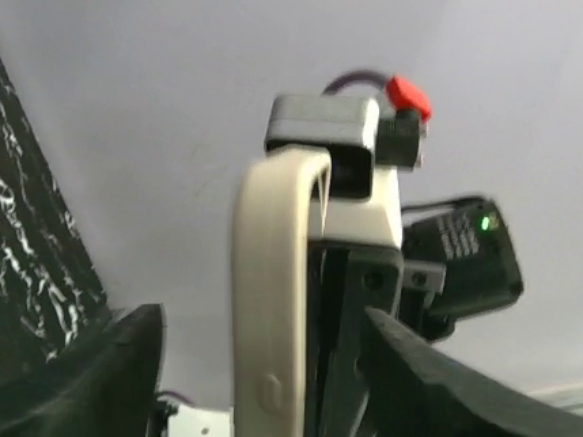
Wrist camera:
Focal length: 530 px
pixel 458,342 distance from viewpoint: 30.5 in.
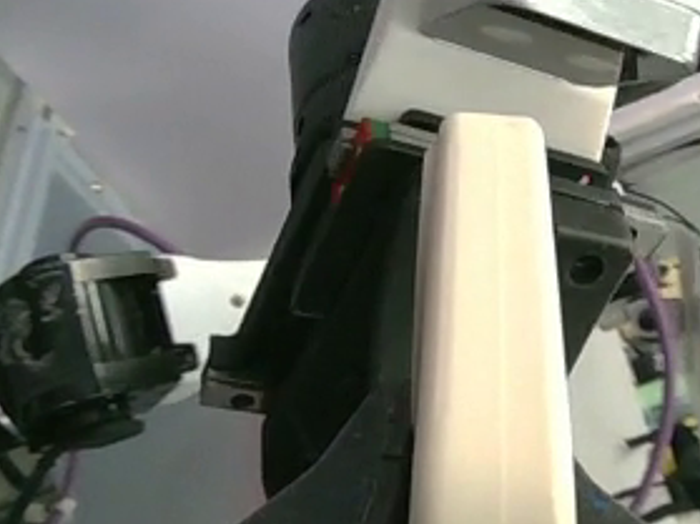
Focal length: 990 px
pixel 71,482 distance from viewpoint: 24.2 in.
